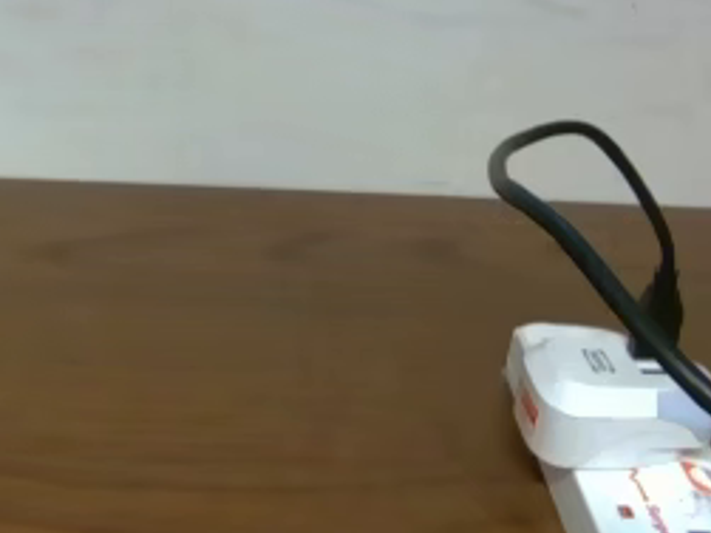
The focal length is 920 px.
Looking at the point at (358, 279) and the point at (599, 369), the one further back is the point at (358, 279).
From the viewpoint of this photo, the point at (508, 228) is 58 centimetres away.
In the real scene, the point at (511, 287) and the point at (358, 279) are separated by 8 centimetres, point to point.
